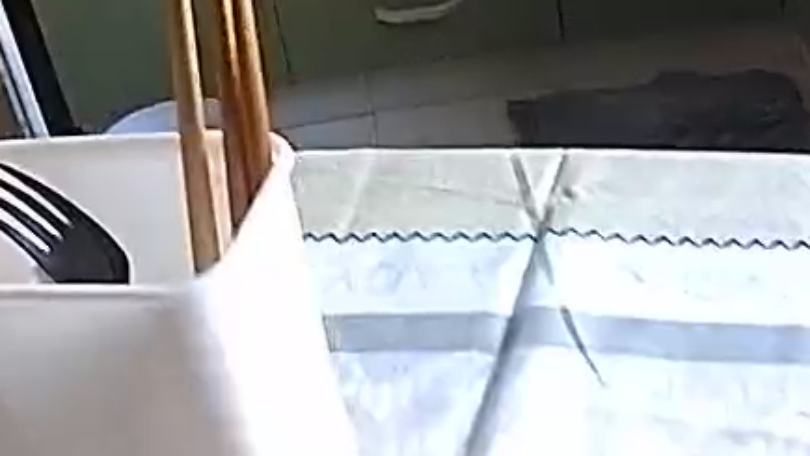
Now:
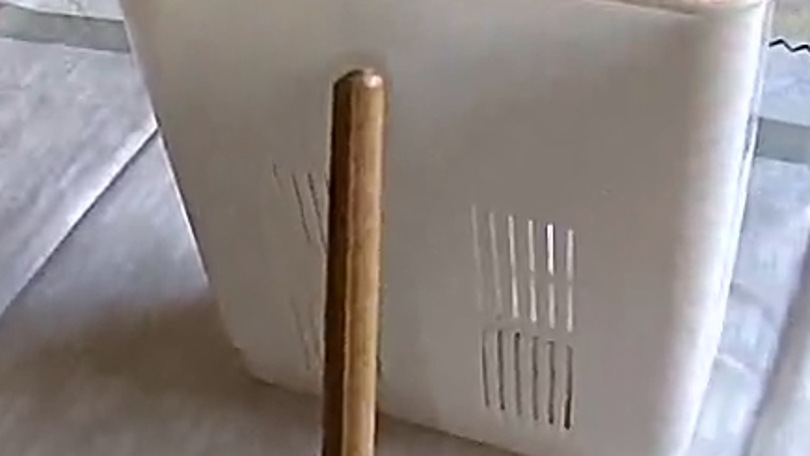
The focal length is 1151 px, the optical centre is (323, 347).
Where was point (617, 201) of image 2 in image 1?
[178, 448]
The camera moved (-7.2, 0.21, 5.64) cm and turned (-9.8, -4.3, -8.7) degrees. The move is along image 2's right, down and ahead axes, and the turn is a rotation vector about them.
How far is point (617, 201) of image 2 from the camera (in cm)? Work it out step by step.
Same point in image 1: (178, 448)
Lens distortion: too large to triangulate
Depth by eye ≈ 22.2 cm
